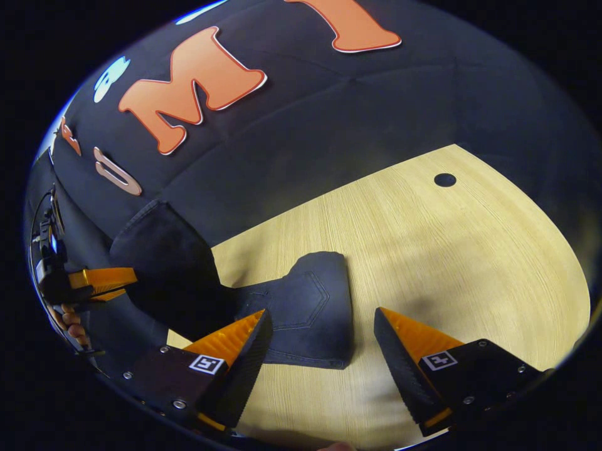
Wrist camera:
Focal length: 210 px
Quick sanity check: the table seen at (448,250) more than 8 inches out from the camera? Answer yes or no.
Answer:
Yes.
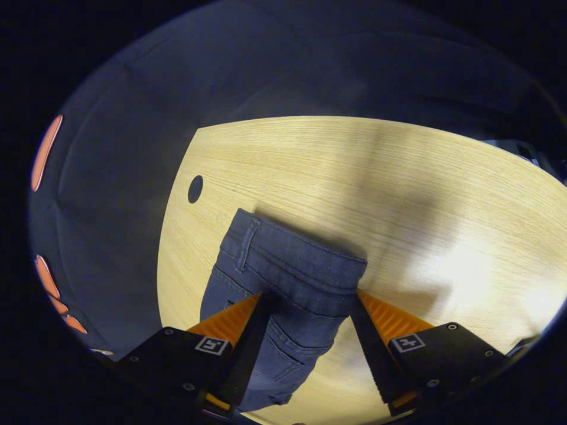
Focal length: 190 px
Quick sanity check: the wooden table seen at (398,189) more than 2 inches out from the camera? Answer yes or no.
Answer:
Yes.
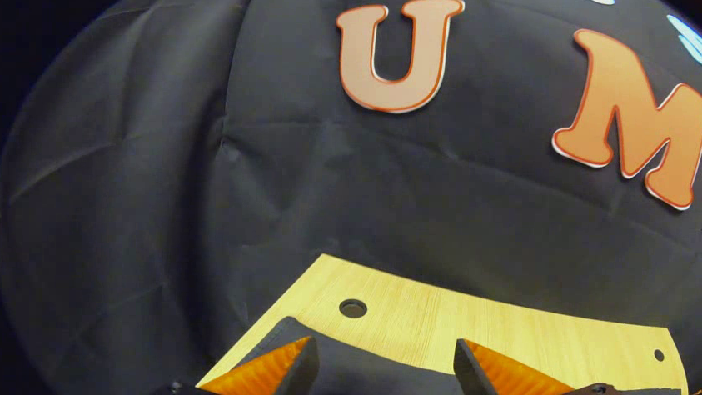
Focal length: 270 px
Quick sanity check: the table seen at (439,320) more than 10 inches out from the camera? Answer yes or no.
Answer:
Yes.
